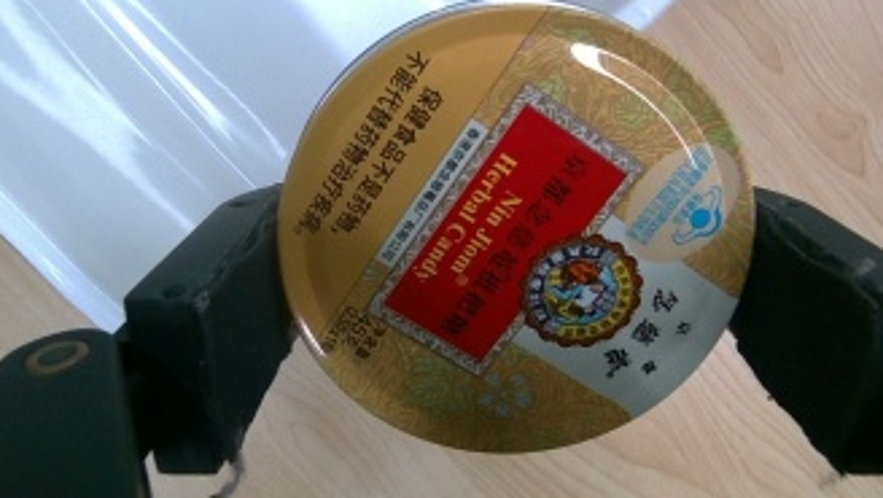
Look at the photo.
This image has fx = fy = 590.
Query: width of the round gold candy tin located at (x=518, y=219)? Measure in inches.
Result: Around 2.6 inches across.
